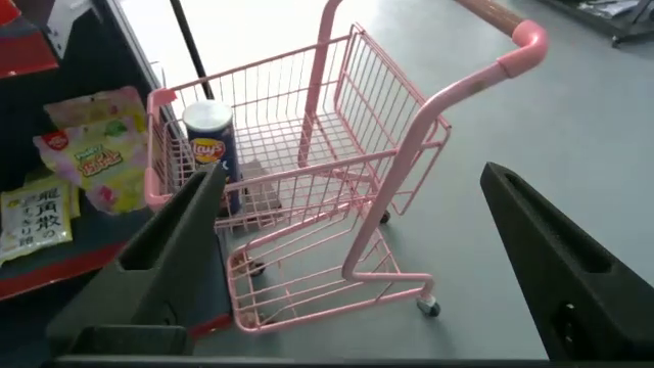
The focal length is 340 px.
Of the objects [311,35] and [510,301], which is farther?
[311,35]

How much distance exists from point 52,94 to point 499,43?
2.590 metres

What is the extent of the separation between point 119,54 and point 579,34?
2748 mm

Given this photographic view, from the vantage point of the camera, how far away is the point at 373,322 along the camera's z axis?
1.106m

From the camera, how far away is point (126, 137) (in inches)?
25.32

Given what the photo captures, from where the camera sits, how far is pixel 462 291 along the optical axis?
116.3cm

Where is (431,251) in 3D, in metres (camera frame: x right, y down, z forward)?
(0.404, 0.262, 1.256)

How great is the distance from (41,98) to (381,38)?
7.174 feet

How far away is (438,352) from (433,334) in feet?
0.184

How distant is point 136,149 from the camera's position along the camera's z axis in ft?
2.166

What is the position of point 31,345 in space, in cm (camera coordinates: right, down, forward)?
(-80.7, 44.8, 91.5)

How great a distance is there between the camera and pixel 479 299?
1.146m

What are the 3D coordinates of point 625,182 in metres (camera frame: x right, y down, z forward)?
(1.342, 0.000, 1.471)

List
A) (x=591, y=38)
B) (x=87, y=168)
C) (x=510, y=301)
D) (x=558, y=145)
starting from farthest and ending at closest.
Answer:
1. (x=591, y=38)
2. (x=558, y=145)
3. (x=510, y=301)
4. (x=87, y=168)

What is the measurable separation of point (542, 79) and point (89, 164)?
2247mm

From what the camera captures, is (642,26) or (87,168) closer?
(87,168)

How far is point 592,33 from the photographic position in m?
2.230

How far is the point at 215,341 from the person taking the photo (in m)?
1.059

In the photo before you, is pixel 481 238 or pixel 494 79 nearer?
pixel 494 79

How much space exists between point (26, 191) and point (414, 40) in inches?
93.97

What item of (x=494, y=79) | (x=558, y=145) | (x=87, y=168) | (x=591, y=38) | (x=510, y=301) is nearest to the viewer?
(x=494, y=79)

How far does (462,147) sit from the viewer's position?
1.590 m

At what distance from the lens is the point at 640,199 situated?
1418 millimetres
